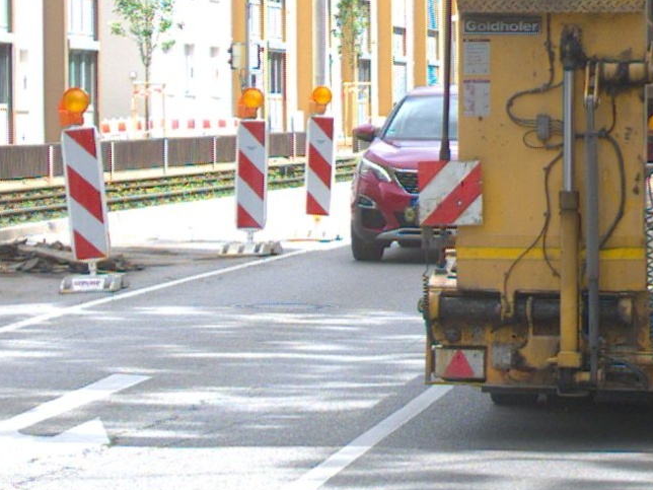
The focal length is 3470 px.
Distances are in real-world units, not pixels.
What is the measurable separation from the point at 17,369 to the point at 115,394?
150 cm

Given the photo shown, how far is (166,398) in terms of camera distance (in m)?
18.0

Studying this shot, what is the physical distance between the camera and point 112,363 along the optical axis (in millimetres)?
20079

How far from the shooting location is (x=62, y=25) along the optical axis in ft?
258

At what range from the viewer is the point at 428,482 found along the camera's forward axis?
14137 mm

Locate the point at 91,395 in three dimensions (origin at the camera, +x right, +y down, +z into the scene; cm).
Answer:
(-122, 77, 1810)

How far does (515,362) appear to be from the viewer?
15172 millimetres

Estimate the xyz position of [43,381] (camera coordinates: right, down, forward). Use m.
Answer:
(-1.52, 0.73, 18.73)

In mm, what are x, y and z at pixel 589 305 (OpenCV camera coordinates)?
(1123, 259, 14809)

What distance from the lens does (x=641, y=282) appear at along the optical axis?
14.9m

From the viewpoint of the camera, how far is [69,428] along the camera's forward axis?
16320 mm

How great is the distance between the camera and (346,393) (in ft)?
60.3

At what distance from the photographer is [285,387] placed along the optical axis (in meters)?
18.8

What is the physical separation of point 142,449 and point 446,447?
1.35 m

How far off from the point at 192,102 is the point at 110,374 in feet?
190
